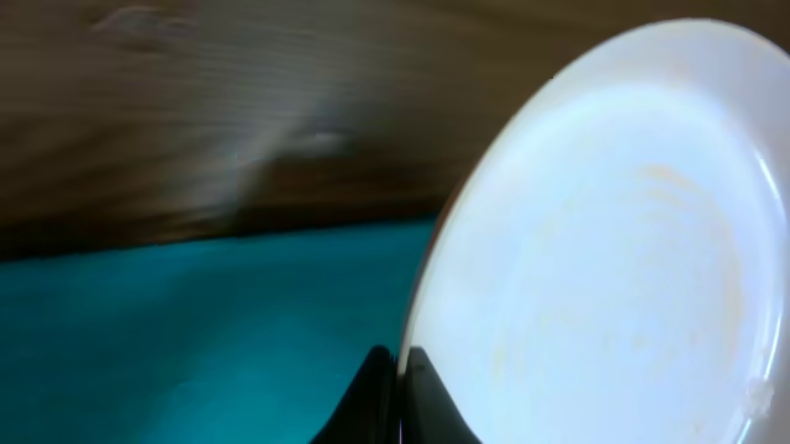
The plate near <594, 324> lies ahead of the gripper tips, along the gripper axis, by 0.011 metres.
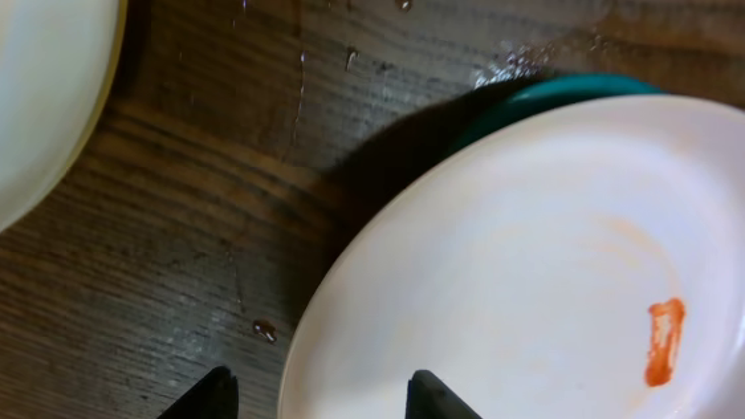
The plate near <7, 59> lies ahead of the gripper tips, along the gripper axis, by 0.071 metres.
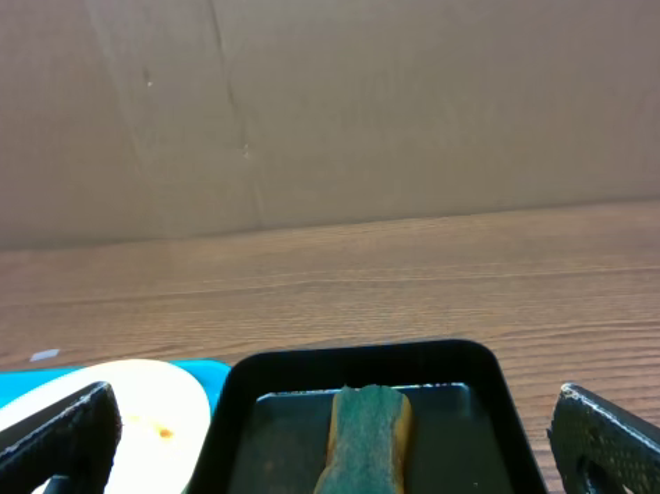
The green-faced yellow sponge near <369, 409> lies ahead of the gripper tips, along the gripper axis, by 0.147 metres.
